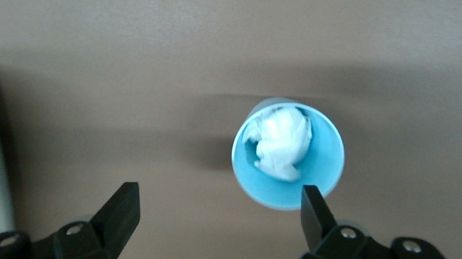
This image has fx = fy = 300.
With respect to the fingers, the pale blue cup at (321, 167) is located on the right.
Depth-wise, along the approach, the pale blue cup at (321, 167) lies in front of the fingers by 6.8 centimeters.
